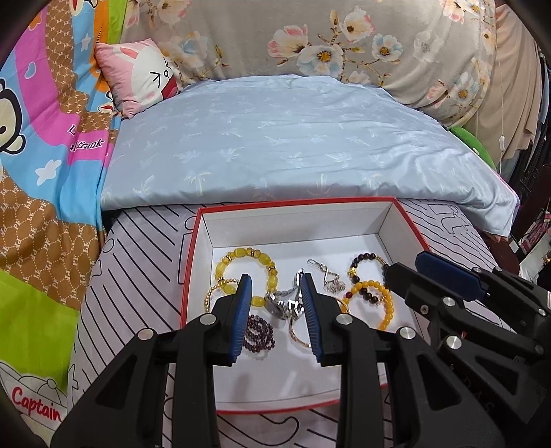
Give me the depth of the spot at (229, 276). Measure in centimetres.
roughly 22.3 cm
Need depth of the spot at (428, 116) from the camera. Measure in centimetres.
roughly 80.3 cm
camera to the cardboard box at (193, 262) longer than camera to the spot at (215, 321)?
yes
